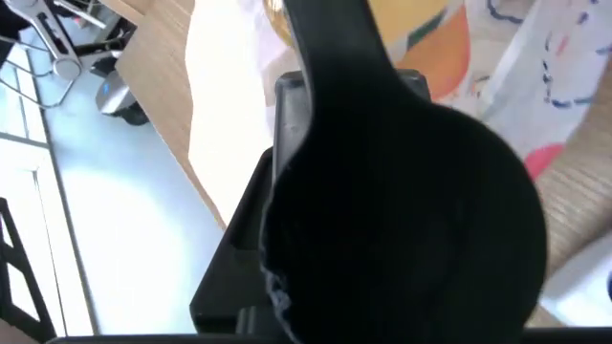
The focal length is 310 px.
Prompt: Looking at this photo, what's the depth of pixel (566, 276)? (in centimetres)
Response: Its depth is about 13.8 cm.

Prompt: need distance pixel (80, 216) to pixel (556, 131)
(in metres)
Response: Somewhere around 2.159 m.

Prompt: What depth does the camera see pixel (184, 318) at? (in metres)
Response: Its depth is about 1.220 m.

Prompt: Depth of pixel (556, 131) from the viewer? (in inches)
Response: Somewhere near 4.8 in.

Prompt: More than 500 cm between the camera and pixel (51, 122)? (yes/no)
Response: no

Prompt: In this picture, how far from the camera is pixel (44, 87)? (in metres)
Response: About 2.519 m from the camera.

